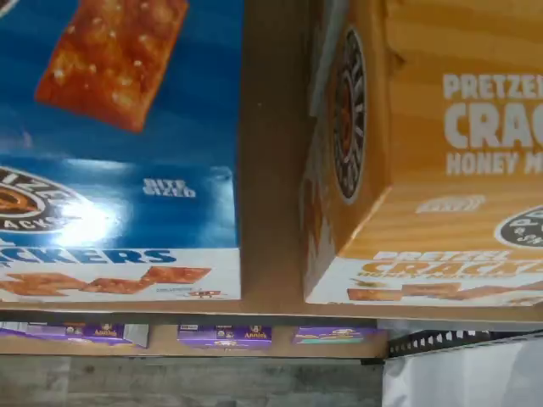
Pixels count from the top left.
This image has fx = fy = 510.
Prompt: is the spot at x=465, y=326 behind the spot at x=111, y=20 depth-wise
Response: Yes

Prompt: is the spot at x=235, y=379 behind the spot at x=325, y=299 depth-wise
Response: Yes

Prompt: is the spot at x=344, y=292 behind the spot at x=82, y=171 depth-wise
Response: Yes

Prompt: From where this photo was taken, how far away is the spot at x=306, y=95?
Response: 354 millimetres

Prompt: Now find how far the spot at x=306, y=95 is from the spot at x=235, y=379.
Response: 761 millimetres

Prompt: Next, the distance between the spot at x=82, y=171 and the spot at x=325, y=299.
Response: 199 millimetres

